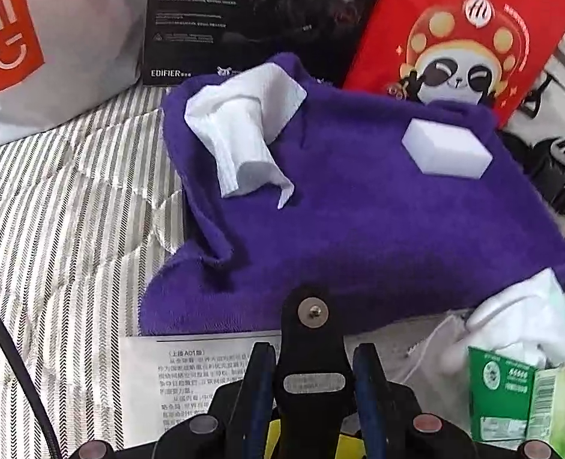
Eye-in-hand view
Q: Estimate the true distance between the spot at pixel [294, 233] and the spot at pixel [436, 129]. In inches, please. No need to be exact. Answer in JSON.
A: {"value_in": 8}
Q: Estimate, in the real 3D scene, the distance from the spot at pixel [149, 2] to the spot at pixel [48, 140]. In inches, please. No need to be exact. Answer in JSON.
A: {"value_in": 6}
Q: the spot at pixel [184, 385] vs the spot at pixel [153, 161], which is further away
Answer in JSON.
A: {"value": "spot at pixel [153, 161]"}
Q: Tell me how far into the scene the spot at pixel [294, 233] sits, measured from the camera. In inches, please. No need to be exact. Answer in JSON.
A: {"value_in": 10}
Q: Is it more than 13 inches from the camera to the spot at pixel [223, 114]? Answer in JSON.
A: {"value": false}
Q: Tell me whether the spot at pixel [436, 129] is closer to the camera than the spot at pixel [149, 2]. Answer in JSON.
A: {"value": false}
Q: How far away from the viewer does the spot at pixel [48, 140] sit? In inches, please. No need to be exact. Answer in JSON.
A: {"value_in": 10}
